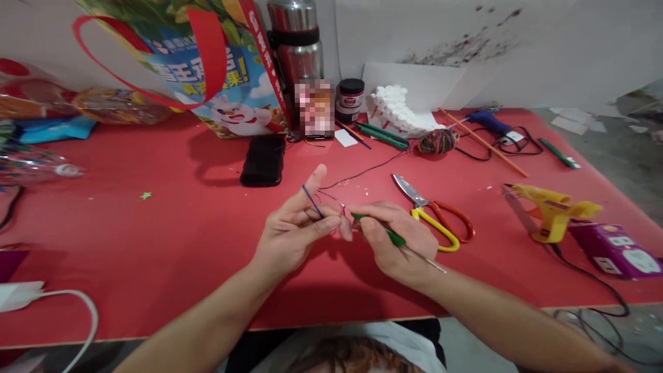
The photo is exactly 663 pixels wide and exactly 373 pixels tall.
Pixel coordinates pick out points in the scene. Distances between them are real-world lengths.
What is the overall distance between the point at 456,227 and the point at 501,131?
0.357 m

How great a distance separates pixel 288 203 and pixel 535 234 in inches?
17.17

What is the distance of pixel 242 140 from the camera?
0.400 metres

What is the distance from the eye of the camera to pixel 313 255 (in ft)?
0.890

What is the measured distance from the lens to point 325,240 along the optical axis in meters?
0.283

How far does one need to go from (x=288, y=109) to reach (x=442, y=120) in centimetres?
40.2

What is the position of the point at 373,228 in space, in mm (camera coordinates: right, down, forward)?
(37, 51, 153)

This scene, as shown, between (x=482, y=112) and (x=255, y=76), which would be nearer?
(x=255, y=76)

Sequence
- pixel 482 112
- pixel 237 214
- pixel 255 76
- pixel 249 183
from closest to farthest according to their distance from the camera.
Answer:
pixel 255 76, pixel 237 214, pixel 249 183, pixel 482 112

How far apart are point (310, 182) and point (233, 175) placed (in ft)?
0.868

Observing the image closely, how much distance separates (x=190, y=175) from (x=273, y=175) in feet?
0.603

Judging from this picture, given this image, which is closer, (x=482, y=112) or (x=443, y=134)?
(x=443, y=134)

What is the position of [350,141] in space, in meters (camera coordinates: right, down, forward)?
(0.039, -0.151, 0.398)

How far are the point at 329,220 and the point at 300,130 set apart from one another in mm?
299

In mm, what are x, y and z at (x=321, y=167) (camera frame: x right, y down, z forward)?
(-14, -28, 168)

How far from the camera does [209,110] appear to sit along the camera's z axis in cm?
28.8

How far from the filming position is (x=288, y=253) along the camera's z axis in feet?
0.502

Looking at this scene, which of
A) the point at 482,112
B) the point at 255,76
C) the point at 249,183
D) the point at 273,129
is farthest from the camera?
the point at 482,112

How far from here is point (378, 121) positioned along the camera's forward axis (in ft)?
1.393

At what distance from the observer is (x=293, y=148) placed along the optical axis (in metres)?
0.386

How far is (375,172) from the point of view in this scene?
354mm

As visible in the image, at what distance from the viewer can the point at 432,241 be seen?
149mm
